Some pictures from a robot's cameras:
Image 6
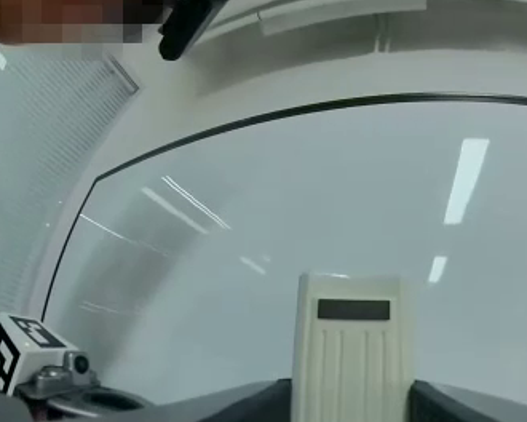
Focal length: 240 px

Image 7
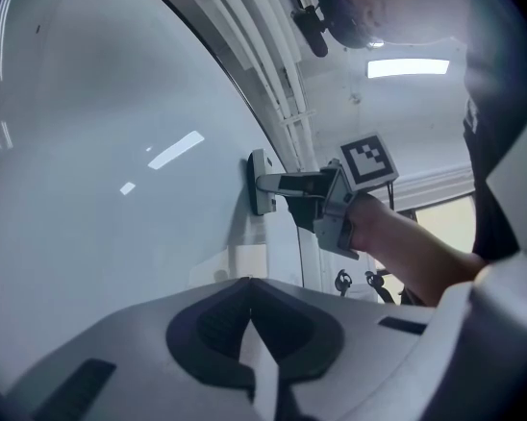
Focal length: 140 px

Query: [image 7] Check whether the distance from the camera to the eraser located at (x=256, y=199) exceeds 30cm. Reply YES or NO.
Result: NO
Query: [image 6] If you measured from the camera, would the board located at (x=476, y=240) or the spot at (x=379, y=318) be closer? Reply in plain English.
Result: Comparing the board located at (x=476, y=240) with the spot at (x=379, y=318), the nearer to the camera is the spot at (x=379, y=318).
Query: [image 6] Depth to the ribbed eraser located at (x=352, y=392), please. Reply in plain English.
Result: The depth of the ribbed eraser located at (x=352, y=392) is 8.1cm.
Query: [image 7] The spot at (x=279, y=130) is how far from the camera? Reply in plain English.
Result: The distance from the camera to the spot at (x=279, y=130) is 218.7cm.
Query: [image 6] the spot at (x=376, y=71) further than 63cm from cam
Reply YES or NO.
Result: YES
